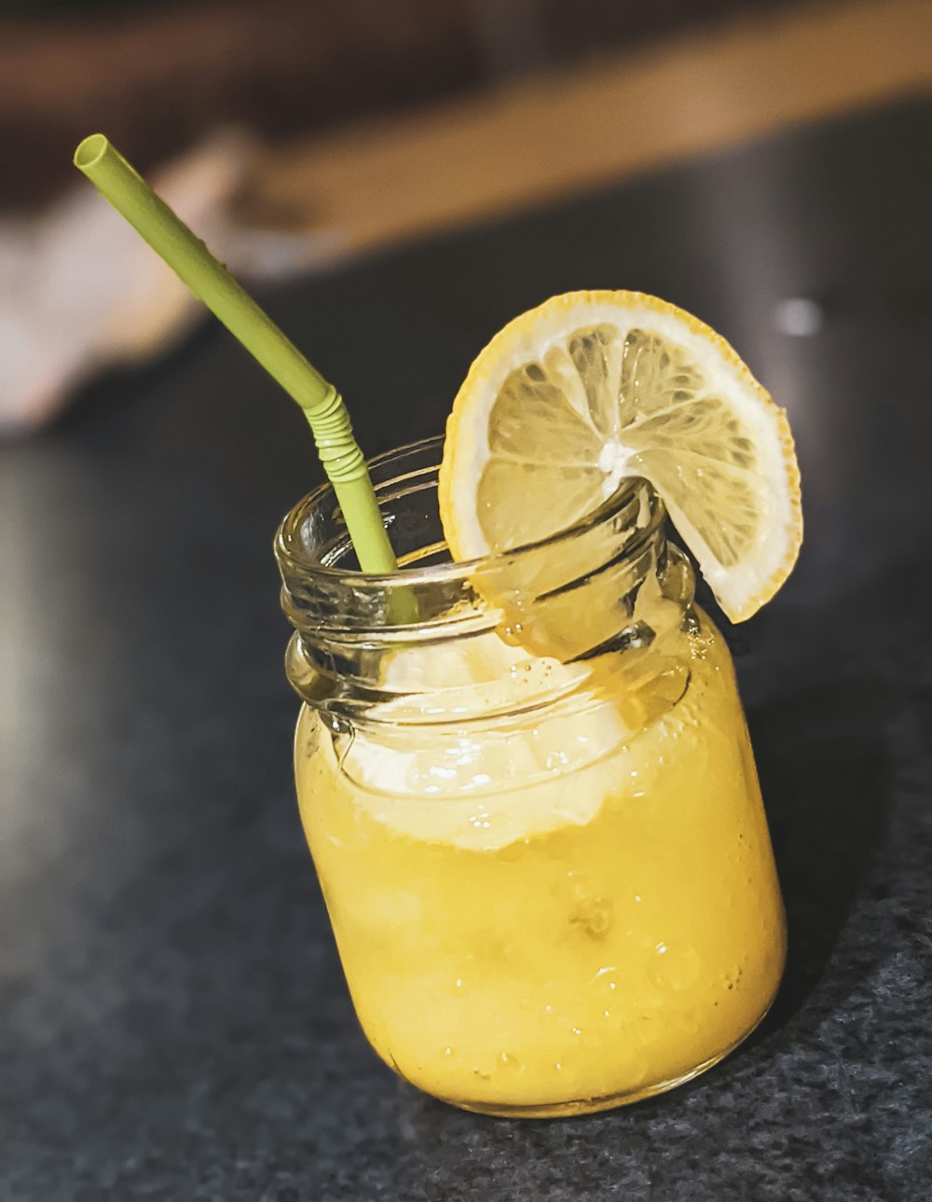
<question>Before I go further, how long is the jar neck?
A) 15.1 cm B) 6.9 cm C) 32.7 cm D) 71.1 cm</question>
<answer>B)</answer>
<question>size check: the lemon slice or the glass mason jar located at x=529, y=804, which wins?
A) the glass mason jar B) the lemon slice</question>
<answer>A)</answer>
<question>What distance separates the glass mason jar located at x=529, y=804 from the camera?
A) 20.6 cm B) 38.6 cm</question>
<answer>B)</answer>
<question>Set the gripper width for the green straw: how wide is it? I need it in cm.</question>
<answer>0.6 cm</answer>
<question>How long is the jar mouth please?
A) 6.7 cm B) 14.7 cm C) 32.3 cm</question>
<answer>A)</answer>
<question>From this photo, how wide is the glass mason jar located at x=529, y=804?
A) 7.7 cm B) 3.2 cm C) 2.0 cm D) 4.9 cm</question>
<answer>A)</answer>
